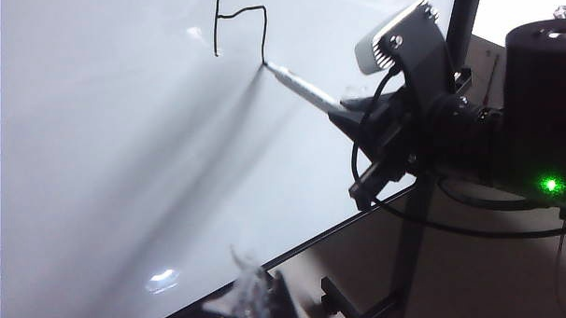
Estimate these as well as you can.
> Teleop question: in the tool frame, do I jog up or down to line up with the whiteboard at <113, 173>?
down
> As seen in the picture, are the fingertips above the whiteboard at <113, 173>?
no
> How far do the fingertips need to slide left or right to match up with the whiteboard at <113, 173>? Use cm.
left by 17.7
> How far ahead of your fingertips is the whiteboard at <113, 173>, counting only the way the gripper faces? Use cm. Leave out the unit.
26.2
